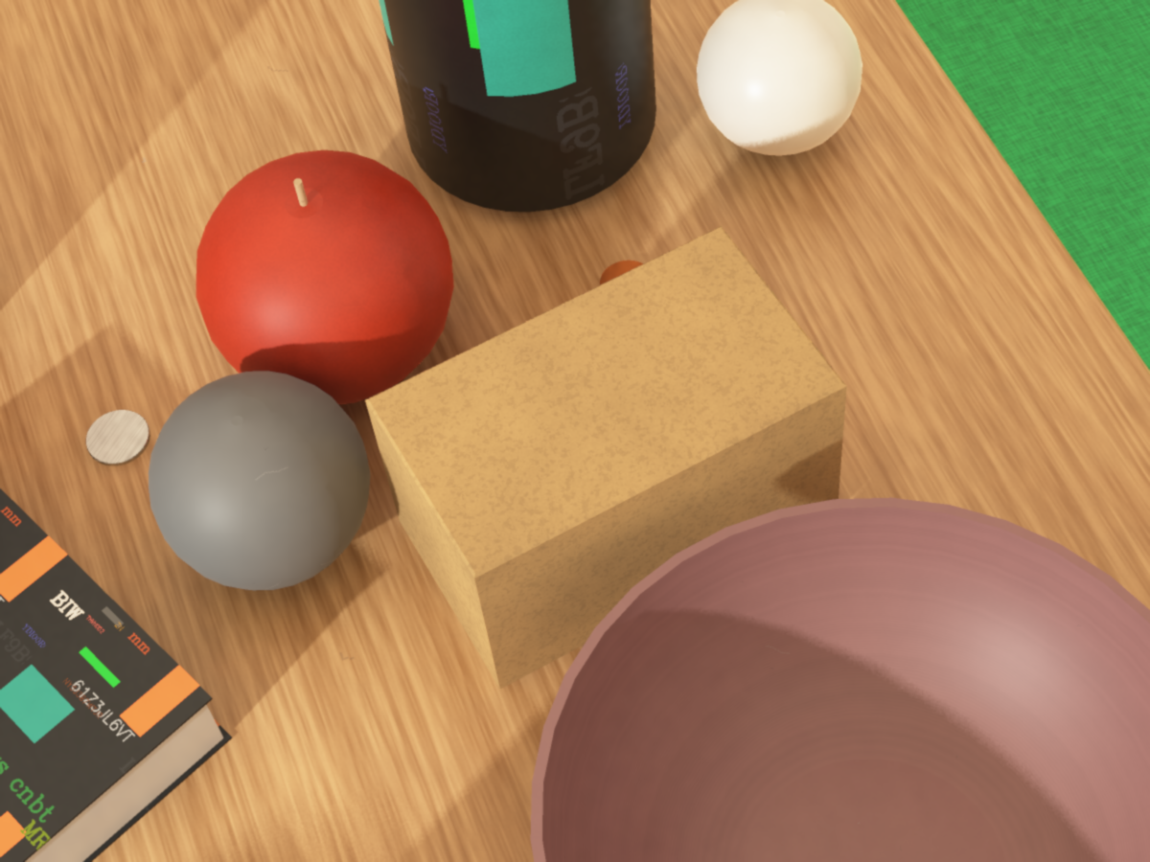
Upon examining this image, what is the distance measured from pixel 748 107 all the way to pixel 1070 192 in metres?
1.13

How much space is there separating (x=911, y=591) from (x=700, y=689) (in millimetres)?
67

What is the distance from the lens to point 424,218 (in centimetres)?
63.7

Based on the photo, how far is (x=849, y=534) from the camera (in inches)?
22.67

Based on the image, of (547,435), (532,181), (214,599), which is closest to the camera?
(547,435)

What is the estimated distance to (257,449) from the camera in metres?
0.59

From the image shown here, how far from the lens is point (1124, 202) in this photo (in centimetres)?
173.1

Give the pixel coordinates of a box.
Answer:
(606,445)

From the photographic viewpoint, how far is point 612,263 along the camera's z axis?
2.285 feet

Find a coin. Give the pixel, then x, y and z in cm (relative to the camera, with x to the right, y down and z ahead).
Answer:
[118,438], at (-15.0, 0.2, 66.9)

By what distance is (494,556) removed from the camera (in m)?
0.56

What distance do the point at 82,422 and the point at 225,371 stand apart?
0.164ft

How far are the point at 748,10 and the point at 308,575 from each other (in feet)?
0.79

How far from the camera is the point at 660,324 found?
1.949 feet

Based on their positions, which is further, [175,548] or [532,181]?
[532,181]

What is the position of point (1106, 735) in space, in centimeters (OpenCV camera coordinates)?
(14.7, 8.4, 56.3)

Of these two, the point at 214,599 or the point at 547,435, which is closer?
the point at 547,435

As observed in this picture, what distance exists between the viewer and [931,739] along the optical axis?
587 millimetres

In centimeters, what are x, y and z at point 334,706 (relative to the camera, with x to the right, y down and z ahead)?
(-7.2, 8.3, 61.3)
